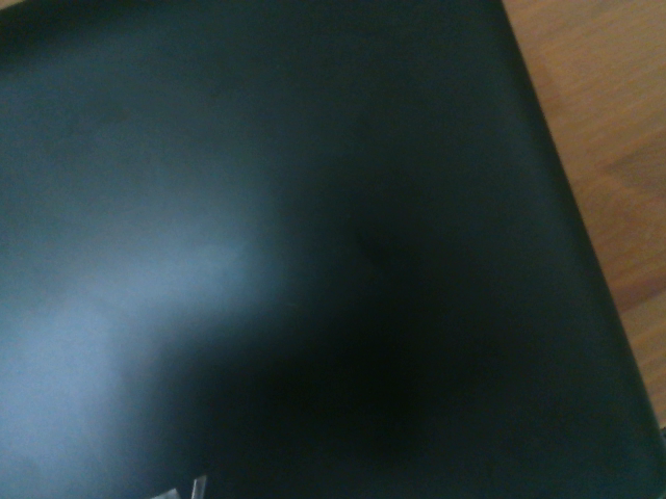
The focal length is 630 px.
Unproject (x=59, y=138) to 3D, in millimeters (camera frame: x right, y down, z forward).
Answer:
(-83, -32, 192)

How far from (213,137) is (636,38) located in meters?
0.14

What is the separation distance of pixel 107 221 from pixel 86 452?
2.73 inches

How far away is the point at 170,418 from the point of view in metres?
0.19

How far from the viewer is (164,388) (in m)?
0.19

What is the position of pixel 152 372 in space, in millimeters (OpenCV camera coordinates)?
(-55, 39, 192)

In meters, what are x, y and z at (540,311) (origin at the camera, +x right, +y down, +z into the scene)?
(0.065, 0.021, 0.201)

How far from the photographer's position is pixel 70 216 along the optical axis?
192 mm

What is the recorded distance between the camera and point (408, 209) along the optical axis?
7.80 inches

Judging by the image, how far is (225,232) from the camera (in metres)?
0.19

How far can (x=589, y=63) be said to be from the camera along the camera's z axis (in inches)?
8.37

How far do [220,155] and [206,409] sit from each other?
78 millimetres

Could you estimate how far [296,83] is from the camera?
0.20 m

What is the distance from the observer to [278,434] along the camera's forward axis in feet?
0.64

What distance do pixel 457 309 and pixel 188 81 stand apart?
0.358ft

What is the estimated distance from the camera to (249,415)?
0.634 ft

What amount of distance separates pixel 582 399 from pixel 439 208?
0.248 feet
